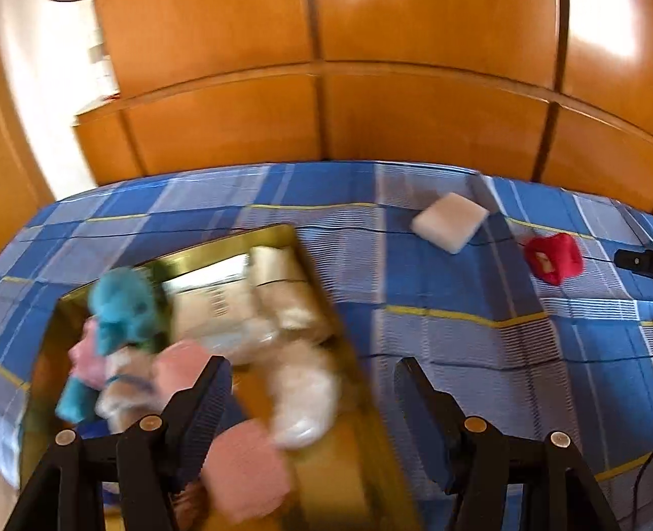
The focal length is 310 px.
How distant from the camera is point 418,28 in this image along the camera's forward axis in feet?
1.086

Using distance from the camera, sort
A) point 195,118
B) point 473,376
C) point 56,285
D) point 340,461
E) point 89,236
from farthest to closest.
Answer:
point 195,118 → point 89,236 → point 56,285 → point 473,376 → point 340,461

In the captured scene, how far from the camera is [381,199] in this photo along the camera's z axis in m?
0.388

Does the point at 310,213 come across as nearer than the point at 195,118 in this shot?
Yes

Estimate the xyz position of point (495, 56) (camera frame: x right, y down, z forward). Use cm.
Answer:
(25.2, -30.9, 33.2)

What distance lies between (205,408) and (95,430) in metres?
0.183

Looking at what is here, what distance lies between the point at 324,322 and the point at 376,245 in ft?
0.407

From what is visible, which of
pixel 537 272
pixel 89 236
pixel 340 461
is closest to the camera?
pixel 340 461

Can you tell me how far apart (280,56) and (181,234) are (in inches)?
11.75

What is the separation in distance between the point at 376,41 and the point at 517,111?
0.245m

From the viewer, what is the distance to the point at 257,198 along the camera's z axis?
410 mm

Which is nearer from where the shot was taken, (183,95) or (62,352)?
(62,352)

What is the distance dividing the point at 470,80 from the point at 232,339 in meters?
0.466

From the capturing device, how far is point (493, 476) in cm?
5.2

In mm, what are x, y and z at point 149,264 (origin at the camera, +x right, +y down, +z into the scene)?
(-169, -3, 265)

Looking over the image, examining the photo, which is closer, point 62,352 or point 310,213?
point 62,352

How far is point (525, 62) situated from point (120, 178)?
811mm

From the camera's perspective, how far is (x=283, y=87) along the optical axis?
424mm

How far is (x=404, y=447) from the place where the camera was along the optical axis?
0.589ft

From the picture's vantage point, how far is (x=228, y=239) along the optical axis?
0.282 m

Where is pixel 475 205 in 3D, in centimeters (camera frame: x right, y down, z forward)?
(18.5, -7.5, 35.0)

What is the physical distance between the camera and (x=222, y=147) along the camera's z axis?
19.93 inches

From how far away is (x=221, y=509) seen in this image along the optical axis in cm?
12.7
